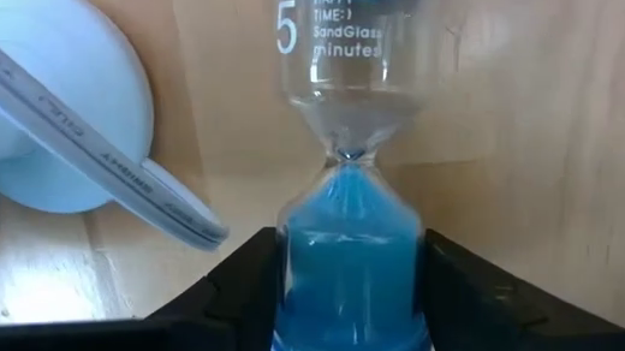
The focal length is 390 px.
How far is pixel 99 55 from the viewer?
0.108 metres

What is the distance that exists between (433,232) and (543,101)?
0.044 meters

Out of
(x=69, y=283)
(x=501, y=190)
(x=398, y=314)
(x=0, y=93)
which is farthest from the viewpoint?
(x=69, y=283)

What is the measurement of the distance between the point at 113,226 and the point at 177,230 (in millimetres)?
75

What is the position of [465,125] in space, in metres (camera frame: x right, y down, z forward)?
(0.041, -0.013, 0.103)

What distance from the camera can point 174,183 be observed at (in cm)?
12.1

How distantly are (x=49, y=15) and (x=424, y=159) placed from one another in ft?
0.359

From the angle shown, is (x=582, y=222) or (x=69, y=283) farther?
(x=69, y=283)

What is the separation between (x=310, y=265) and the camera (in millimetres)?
84

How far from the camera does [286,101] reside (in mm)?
111

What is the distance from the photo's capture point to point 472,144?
0.104 metres

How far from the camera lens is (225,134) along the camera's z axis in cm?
11.7

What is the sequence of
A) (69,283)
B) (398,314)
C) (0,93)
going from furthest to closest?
(69,283) > (398,314) > (0,93)

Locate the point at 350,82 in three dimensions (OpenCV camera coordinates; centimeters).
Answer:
(0.8, -2.0, 8.2)

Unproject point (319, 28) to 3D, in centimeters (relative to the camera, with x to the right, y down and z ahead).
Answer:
(0.1, -3.1, 8.1)

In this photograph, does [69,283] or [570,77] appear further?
[69,283]

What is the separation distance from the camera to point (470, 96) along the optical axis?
101 millimetres

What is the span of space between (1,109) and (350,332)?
2.83 inches

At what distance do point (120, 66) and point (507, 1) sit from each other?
0.104 meters

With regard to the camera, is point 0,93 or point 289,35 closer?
point 0,93

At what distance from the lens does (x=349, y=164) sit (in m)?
0.090

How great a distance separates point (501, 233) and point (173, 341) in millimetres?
97

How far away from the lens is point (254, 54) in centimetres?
10.9
